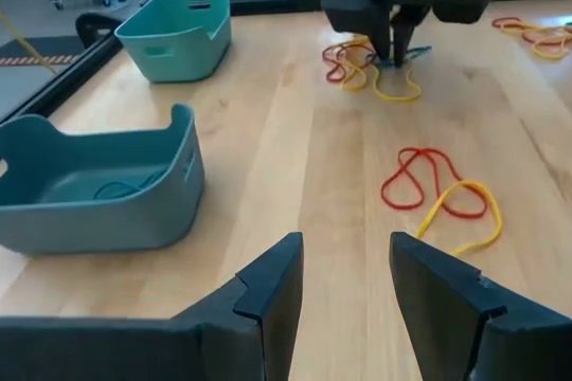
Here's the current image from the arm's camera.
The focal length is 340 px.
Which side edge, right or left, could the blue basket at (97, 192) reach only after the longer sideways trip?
right
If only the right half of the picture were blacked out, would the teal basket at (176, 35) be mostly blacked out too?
no
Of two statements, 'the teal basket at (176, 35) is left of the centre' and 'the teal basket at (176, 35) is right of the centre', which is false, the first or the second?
the second
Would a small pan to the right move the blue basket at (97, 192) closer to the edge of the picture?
yes
